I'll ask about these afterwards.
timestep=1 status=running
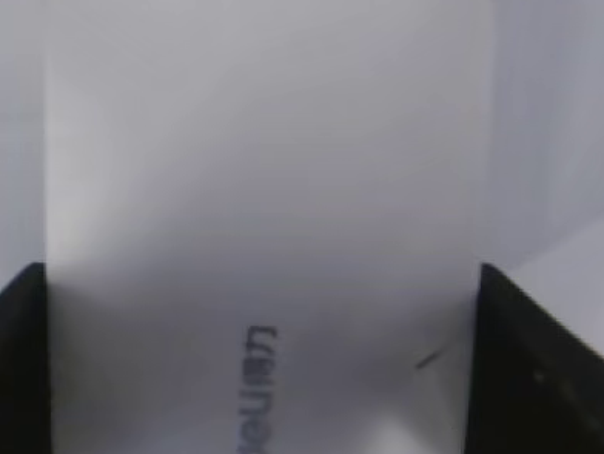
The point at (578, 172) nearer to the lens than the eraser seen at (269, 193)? No.
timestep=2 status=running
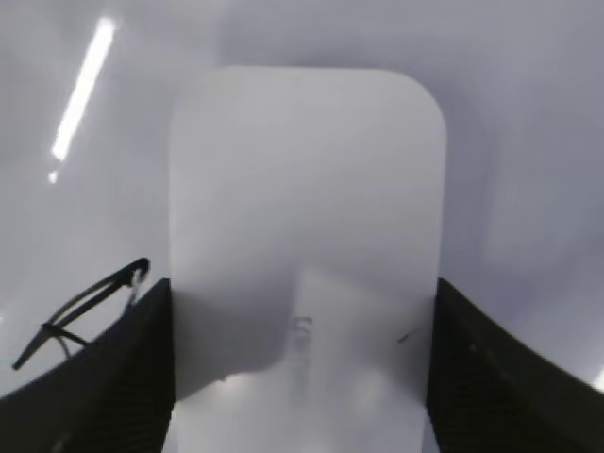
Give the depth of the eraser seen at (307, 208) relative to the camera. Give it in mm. About 104 mm.
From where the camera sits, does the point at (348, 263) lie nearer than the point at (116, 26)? Yes.
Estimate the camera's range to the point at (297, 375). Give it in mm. It's roughly 111 mm from the lens.
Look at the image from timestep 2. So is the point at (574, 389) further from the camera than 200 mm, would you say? No.
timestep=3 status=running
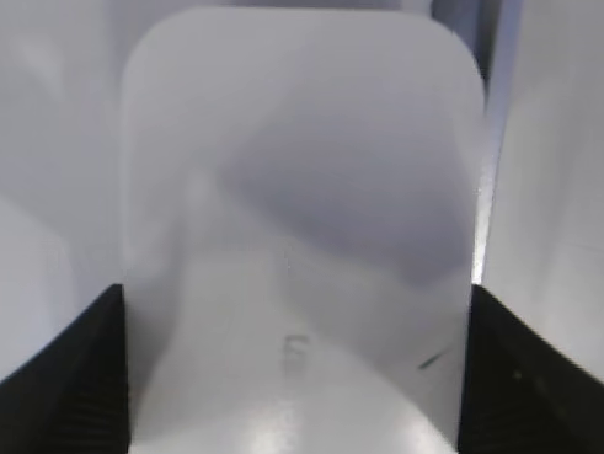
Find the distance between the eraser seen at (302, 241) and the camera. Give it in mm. I'd say 105 mm.
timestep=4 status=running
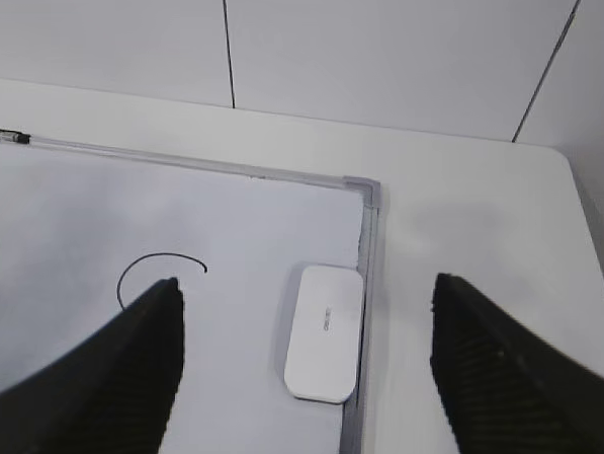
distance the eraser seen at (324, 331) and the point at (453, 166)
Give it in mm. Looks like 299 mm.
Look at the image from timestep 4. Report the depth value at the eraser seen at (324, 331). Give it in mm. Roughly 450 mm.
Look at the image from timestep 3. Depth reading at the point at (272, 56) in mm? 102 mm.
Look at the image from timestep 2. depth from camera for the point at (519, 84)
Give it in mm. I'd estimate 117 mm.
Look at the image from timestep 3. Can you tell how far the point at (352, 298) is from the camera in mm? Looks like 107 mm.
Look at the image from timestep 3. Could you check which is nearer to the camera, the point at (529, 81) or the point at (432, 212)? The point at (432, 212) is closer.
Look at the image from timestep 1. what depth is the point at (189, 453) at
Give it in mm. Close to 115 mm.
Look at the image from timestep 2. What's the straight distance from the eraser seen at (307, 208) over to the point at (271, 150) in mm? I get 15 mm.
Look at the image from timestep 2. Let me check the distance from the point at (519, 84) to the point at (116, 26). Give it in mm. Approximately 107 mm.
